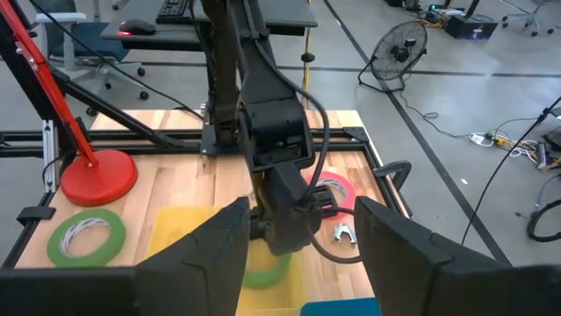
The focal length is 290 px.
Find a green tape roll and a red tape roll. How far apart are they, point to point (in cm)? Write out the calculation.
Green tape roll: at (98, 216), depth ≈ 54.8 cm
Red tape roll: at (337, 185), depth ≈ 65.9 cm
Difference in the image plane ≈ 49.0 cm
Depth difference = 65.9 - 54.8 = 11.1 cm
Distance = √(difference in the image plane² + depth difference²) = √(49.0² + 11.1²) = 50.2 cm
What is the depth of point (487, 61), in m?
3.37
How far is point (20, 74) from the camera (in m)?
0.52
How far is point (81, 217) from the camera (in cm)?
54.5
